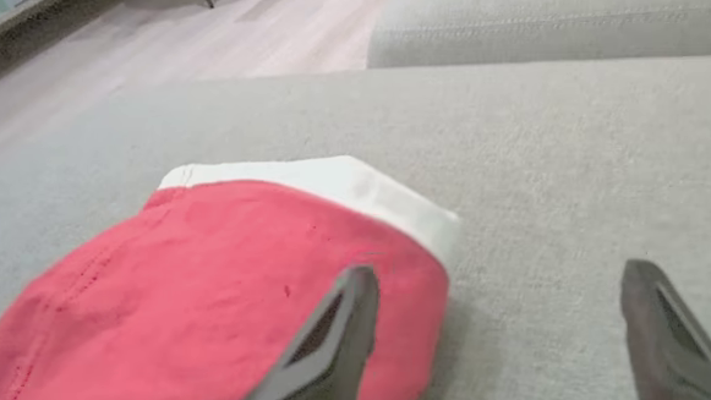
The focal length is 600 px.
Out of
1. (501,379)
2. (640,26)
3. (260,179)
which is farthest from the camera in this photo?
(640,26)

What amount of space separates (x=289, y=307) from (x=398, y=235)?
0.136 feet

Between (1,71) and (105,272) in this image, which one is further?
(1,71)

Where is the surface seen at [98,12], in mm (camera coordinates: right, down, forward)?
(-948, -704, 2580)

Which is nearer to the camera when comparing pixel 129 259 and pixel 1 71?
pixel 129 259

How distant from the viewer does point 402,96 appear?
1.377ft

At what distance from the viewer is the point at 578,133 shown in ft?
0.996

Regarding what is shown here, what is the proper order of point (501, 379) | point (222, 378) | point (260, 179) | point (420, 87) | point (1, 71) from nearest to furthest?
1. point (222, 378)
2. point (501, 379)
3. point (260, 179)
4. point (420, 87)
5. point (1, 71)

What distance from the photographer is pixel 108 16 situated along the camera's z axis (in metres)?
2.505

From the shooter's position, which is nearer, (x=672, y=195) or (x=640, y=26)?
(x=672, y=195)

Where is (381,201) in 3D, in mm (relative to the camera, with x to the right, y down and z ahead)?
(9, 0, 205)

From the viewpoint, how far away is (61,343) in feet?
0.705

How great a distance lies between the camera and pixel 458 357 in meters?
0.217

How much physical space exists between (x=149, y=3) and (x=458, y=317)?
250.6 centimetres

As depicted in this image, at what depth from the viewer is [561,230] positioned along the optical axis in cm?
24.7

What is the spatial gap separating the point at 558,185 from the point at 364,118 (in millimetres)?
162

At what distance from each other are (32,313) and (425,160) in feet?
0.612

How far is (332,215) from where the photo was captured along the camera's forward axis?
0.660 feet

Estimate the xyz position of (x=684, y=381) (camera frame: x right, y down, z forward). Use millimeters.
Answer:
(46, 26, 76)

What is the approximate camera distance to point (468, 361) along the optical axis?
21.4cm

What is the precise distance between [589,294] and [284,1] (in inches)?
76.65

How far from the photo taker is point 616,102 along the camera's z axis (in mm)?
320

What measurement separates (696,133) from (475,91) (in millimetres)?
152
